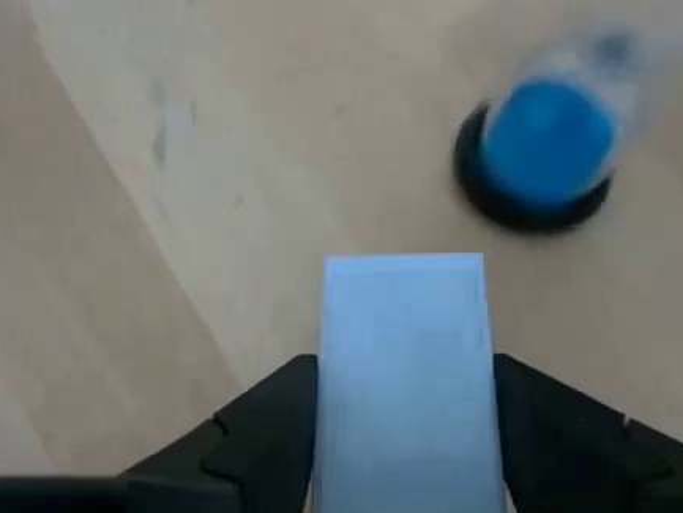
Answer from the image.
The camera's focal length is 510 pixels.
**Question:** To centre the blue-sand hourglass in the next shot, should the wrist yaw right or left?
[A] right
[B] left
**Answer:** [A] right

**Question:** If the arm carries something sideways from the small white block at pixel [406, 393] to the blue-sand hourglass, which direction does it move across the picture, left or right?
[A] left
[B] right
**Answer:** [B] right

